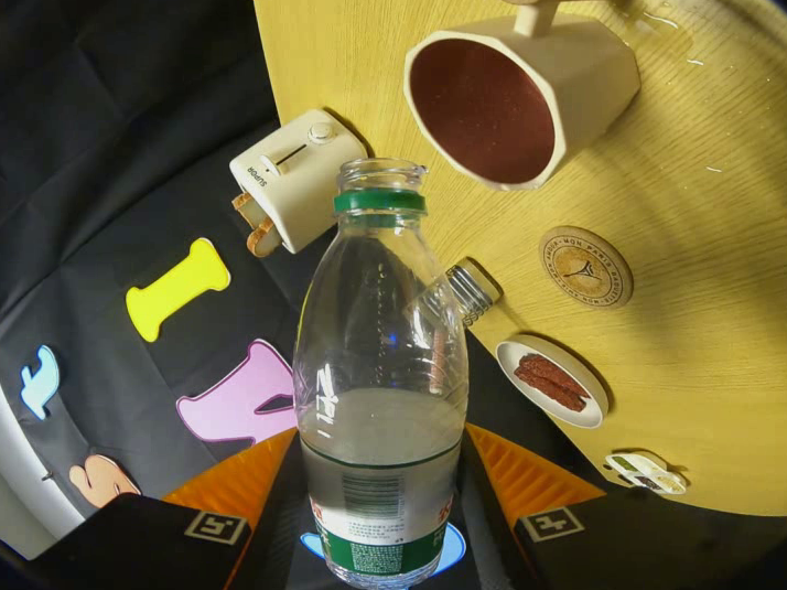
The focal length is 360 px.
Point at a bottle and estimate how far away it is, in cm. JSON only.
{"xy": [380, 343], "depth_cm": 10.3}
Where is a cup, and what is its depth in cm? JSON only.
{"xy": [493, 119], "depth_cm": 16.3}
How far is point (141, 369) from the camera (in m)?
0.678
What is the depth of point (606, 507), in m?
0.063
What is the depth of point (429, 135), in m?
0.171
